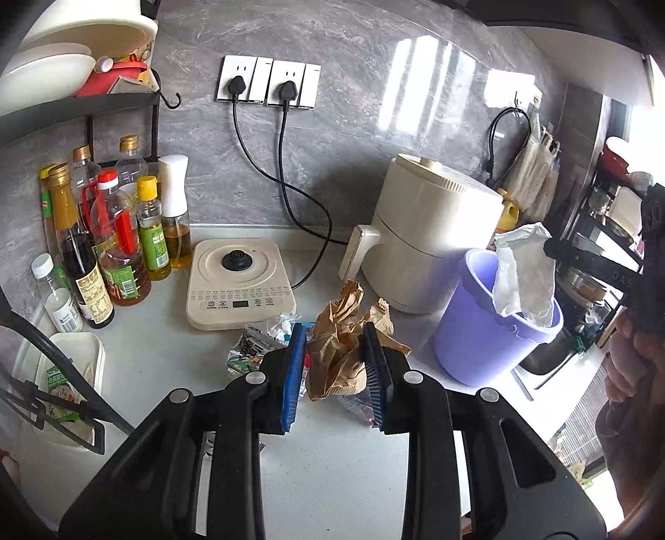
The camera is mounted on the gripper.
- which nearer the spot at [447, 328] or the spot at [341, 133]: The spot at [447, 328].
- the spot at [433, 284] distance to camera: 40.9cm.
- the spot at [284, 116] depth (from camera): 39.0cm.
- nearer of the spot at [275, 129] and the spot at [343, 347]: The spot at [343, 347].
- lens-to-spot at [240, 207] distance: 48.5cm.
